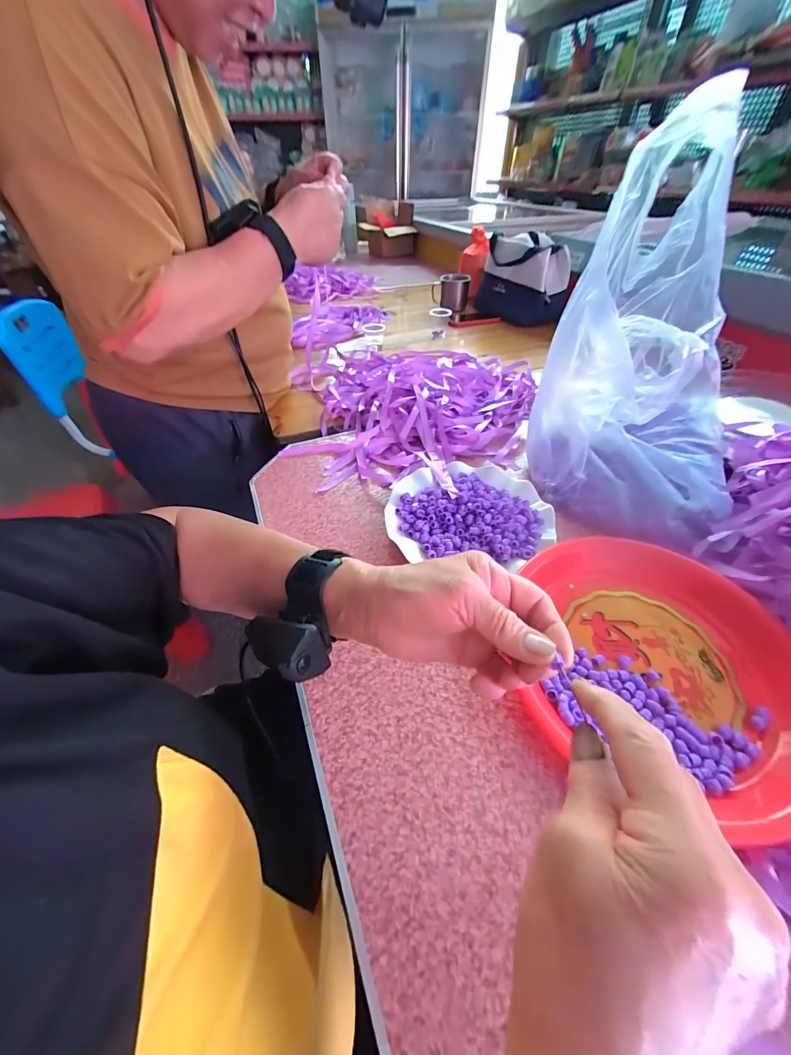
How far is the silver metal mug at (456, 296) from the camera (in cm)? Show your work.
Edges: (454, 272), (454, 314)
Actual size: about 11.9 cm
Size in the image = 314 - 272 = 42 px
Focal length: about 360 px
Depth = focal length * actual size / size in the image = 360 * 11.9 / 42 = 102.0 cm
